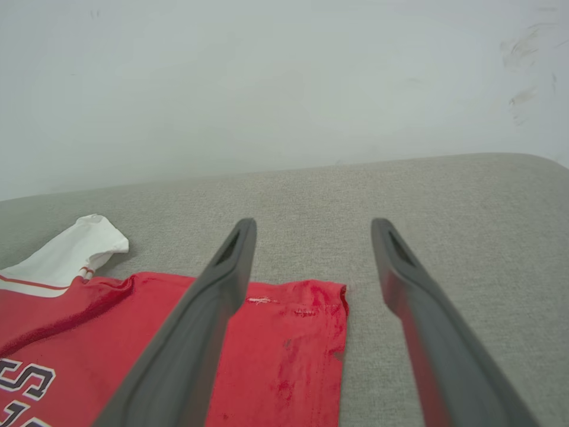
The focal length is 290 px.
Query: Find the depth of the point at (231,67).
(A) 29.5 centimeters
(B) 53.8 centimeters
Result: (B) 53.8 centimeters
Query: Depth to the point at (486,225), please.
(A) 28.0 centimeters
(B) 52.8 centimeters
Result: (A) 28.0 centimeters
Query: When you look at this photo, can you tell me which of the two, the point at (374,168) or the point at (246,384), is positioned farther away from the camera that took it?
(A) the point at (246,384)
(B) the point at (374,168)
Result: (B) the point at (374,168)
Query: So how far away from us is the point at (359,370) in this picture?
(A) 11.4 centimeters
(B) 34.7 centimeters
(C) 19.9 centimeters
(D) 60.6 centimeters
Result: (C) 19.9 centimeters
